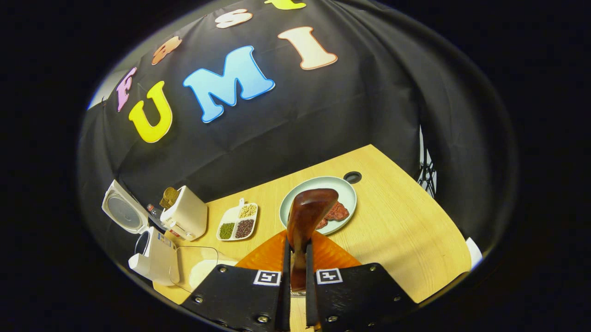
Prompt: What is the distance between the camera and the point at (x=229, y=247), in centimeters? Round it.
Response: Roughly 35 cm from the viewpoint.

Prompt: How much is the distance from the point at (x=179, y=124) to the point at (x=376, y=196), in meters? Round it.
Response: Around 0.80 m.

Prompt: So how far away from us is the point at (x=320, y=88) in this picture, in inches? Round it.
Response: I'd say 20 in.

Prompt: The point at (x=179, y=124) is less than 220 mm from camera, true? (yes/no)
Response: No.

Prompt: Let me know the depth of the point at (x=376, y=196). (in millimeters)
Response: Around 312 mm.

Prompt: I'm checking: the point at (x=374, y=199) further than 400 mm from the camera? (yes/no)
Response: No.

